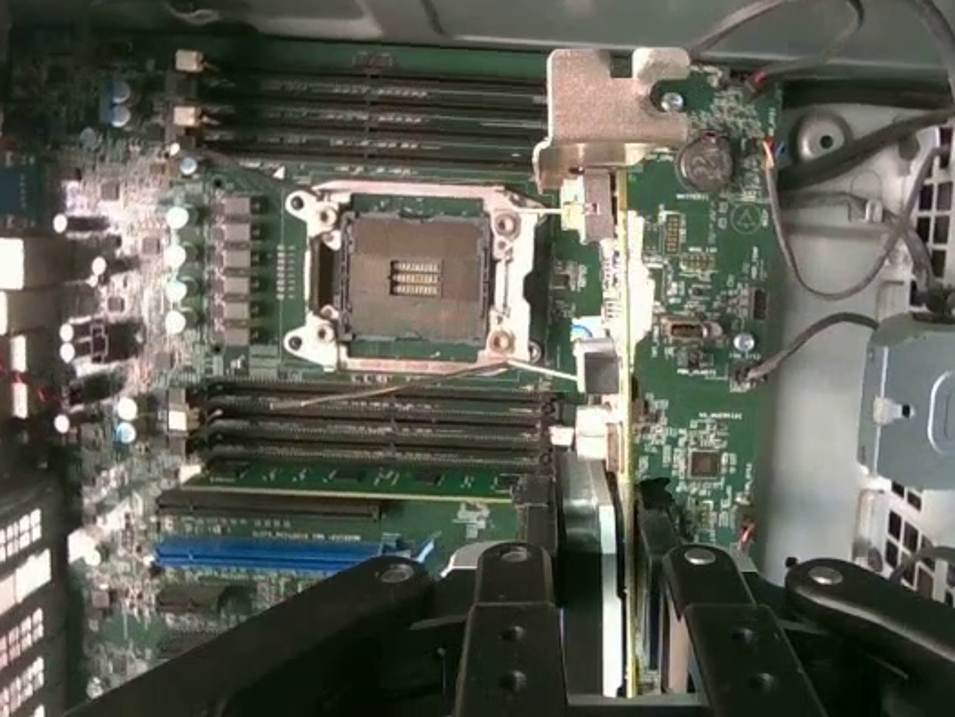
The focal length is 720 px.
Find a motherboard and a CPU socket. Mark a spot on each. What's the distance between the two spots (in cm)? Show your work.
Motherboard: at (701, 302), depth ≈ 29.1 cm
CPU socket: at (413, 280), depth ≈ 28.5 cm
Gap across the image ≈ 11.7 cm
Depth gap = 29.1 - 28.5 = 0.6 cm
Distance = sqrt(gap across the image^2 + depth gap^2) = sqrt(11.7^2 + 0.6^2) = 11.7 cm
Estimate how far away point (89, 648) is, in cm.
29.7
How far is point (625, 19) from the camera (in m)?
0.241
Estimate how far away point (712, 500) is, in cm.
30.0
